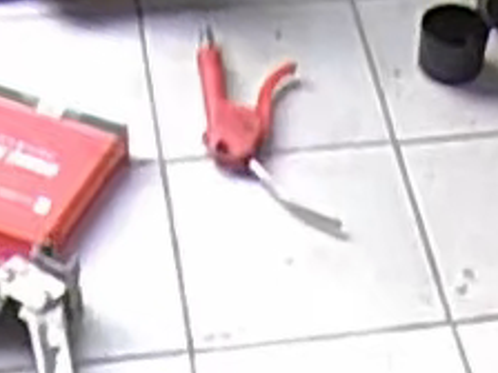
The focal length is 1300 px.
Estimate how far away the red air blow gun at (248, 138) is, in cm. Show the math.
Edge pixels: (204, 28), (344, 237)
Physical size ≈ 20.8 cm
Apparent size = √((344 - 204)² + (237 - 28)²) = 252 px
Distance = focal length × physical size / apparent size = 1300 × 20.8 / 252 = 107.3 cm
